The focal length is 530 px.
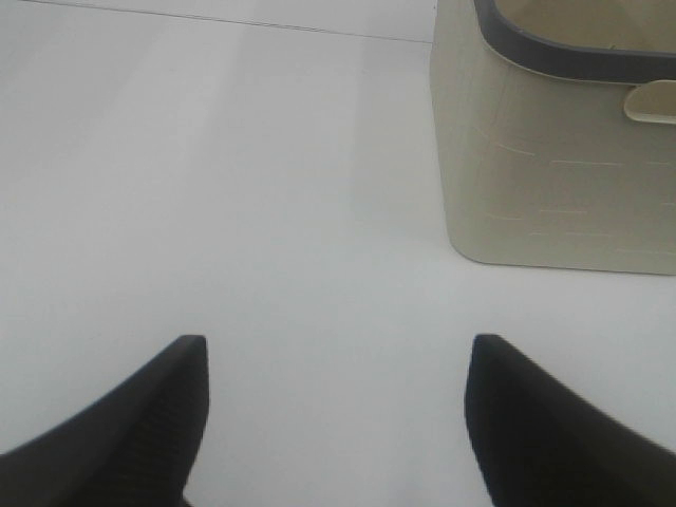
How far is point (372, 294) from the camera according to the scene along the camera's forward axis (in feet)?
1.386

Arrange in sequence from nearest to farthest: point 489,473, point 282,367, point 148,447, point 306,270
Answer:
point 148,447, point 489,473, point 282,367, point 306,270

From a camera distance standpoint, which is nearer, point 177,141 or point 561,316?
point 561,316

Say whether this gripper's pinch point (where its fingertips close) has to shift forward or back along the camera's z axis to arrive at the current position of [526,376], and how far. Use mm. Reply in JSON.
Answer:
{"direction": "back", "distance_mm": 23}

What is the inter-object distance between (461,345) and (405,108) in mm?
293

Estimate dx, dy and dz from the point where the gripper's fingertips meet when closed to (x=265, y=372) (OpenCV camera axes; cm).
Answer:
(-5.2, 6.6, 25.5)

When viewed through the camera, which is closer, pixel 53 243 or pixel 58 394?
pixel 58 394

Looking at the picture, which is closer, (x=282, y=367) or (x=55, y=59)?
(x=282, y=367)

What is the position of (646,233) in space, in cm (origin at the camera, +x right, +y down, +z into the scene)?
(23.2, -0.1, 40.1)

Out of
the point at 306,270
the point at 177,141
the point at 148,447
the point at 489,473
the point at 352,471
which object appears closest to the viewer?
the point at 148,447

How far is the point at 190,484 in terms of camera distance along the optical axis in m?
0.327

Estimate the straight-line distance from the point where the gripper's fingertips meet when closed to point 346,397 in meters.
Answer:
0.259

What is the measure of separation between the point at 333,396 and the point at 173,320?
0.439 feet

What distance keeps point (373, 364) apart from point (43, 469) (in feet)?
1.076

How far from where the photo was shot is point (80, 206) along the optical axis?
0.470 metres

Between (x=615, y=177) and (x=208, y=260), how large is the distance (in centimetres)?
30.9

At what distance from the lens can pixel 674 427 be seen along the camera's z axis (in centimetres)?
36.1

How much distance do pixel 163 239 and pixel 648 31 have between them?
54.6cm

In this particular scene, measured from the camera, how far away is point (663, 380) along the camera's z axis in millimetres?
384

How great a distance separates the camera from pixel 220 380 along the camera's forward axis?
37.0 cm

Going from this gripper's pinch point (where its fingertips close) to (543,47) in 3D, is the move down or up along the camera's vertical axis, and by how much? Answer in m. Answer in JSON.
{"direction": "up", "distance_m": 0.135}

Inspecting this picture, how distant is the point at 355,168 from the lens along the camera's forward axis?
51.7cm

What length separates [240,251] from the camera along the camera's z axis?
444 millimetres

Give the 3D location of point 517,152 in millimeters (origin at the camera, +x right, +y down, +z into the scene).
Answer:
(118, -54, 350)

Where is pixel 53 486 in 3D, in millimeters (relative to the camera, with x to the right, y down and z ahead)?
(-34, 30, 63)

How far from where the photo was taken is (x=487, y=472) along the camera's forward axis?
0.109 metres

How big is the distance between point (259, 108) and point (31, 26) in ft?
1.075
